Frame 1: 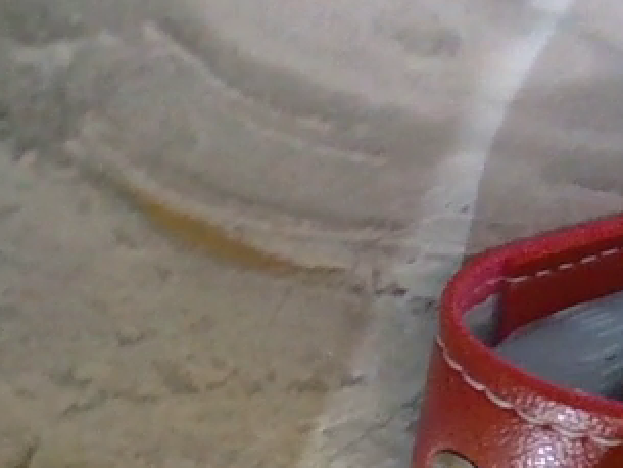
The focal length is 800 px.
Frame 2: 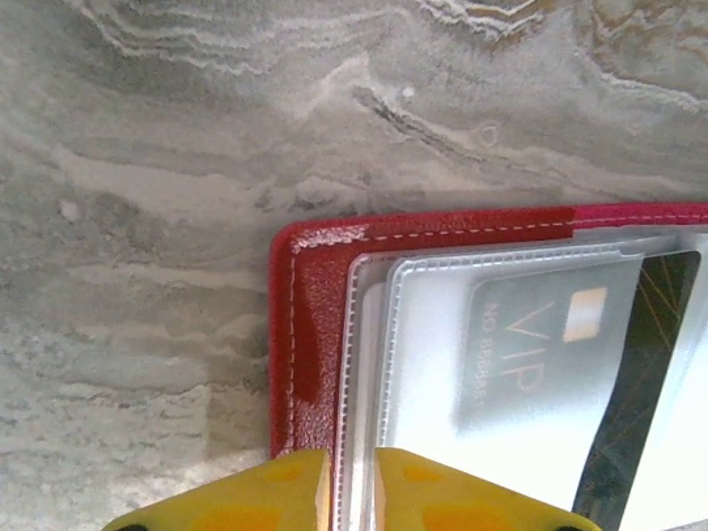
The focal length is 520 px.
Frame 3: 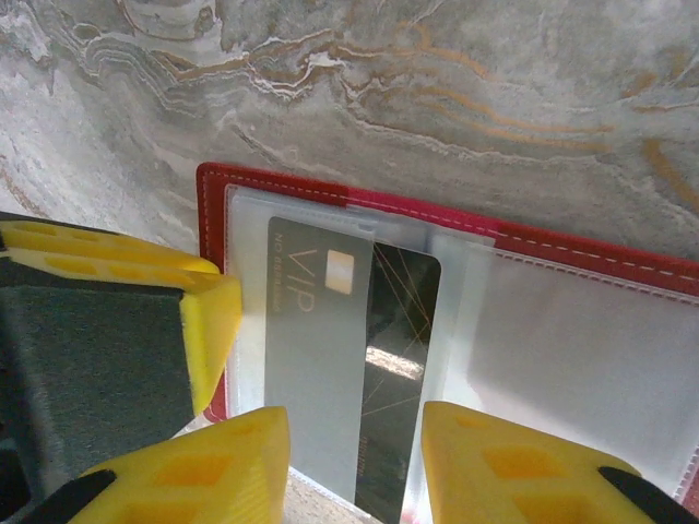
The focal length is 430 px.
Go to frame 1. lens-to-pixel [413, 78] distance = 68 mm
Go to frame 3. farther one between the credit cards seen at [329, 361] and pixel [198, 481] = the credit cards seen at [329, 361]
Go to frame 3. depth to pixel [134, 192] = 173 mm
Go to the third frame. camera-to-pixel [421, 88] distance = 100 mm
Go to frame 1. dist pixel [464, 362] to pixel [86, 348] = 33 mm
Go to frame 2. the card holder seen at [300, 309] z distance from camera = 87 mm
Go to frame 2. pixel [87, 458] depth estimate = 87 mm
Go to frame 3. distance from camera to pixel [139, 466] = 66 mm
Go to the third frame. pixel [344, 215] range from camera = 117 mm
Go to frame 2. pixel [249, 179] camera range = 78 mm
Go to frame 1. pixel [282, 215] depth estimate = 68 mm
